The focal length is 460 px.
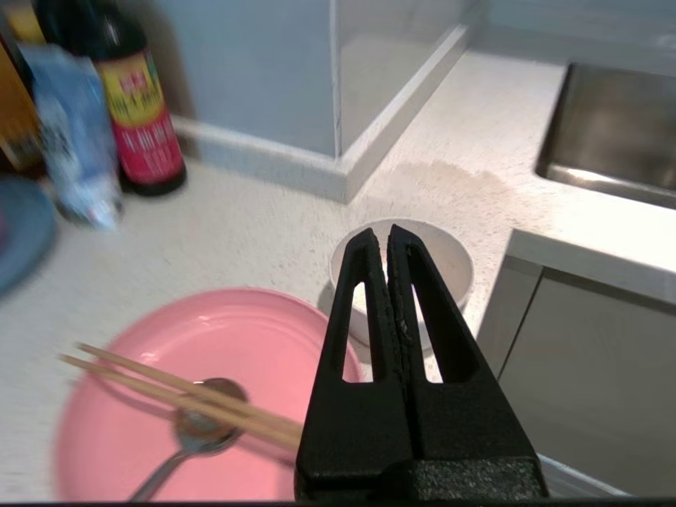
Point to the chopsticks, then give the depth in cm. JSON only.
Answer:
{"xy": [177, 393], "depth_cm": 31.5}

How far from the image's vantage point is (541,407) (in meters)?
0.665

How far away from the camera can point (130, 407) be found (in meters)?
0.323

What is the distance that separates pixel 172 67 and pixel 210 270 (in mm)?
242

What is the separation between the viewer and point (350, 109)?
1.604 ft

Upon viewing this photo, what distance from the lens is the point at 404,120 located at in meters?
0.622

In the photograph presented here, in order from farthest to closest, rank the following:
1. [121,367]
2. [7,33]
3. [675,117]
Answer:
1. [675,117]
2. [7,33]
3. [121,367]

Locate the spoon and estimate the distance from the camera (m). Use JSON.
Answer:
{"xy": [193, 429], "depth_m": 0.307}

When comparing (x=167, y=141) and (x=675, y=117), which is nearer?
(x=167, y=141)

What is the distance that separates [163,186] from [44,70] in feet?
0.512

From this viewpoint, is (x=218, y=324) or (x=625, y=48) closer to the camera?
(x=218, y=324)

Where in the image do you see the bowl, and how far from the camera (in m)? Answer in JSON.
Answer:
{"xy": [451, 263], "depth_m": 0.375}

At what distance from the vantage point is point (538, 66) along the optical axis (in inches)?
31.30

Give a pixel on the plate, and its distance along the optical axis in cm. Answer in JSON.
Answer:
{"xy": [205, 338], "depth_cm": 36.6}

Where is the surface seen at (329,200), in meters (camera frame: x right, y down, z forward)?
(-0.011, -0.058, 0.510)

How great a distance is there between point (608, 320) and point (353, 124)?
1.192 feet

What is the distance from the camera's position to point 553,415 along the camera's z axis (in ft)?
2.198

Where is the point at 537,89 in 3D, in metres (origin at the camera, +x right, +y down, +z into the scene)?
(0.315, -0.260, 0.722)

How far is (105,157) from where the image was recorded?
47.0 cm

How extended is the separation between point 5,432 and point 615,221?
56.5cm

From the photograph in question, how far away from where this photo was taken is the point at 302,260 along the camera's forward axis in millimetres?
445
